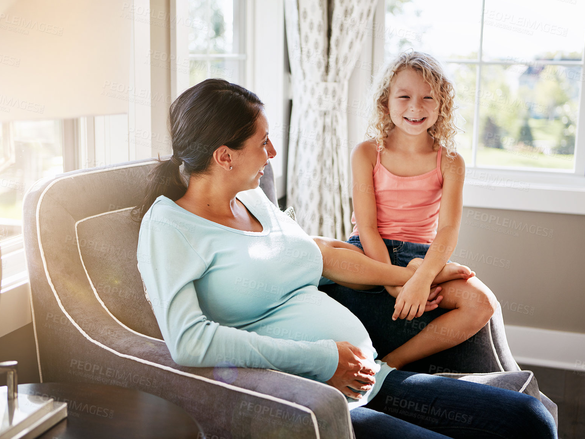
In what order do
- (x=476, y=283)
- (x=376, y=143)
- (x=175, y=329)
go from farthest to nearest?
1. (x=376, y=143)
2. (x=476, y=283)
3. (x=175, y=329)

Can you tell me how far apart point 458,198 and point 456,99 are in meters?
0.48

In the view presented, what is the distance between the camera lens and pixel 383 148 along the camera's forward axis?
1947 mm

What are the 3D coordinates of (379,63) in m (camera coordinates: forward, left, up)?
(2.74, -0.46, 0.82)

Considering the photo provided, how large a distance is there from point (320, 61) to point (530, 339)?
179cm

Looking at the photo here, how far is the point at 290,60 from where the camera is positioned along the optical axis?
274cm

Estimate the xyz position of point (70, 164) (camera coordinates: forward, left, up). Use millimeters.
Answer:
(1693, 716, 178)

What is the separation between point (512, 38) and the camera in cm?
263

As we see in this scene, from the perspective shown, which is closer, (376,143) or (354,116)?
(376,143)

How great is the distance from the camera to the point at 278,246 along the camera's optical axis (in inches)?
51.3

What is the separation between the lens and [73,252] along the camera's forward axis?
1.20 metres

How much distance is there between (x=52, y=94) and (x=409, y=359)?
118 cm

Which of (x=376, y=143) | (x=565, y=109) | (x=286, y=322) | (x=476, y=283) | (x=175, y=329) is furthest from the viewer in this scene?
(x=565, y=109)

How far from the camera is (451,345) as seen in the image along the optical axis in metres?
1.51

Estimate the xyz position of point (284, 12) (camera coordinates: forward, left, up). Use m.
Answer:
(2.74, 0.04, 1.08)

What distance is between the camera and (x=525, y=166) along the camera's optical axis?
2755 millimetres

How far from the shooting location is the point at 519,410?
3.73 ft

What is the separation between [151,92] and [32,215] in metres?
0.77

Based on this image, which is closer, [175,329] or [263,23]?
[175,329]

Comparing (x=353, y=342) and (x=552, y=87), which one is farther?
(x=552, y=87)

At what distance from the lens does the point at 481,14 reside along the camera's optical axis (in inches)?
104

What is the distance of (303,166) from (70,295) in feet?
5.68

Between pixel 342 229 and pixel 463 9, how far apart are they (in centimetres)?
129
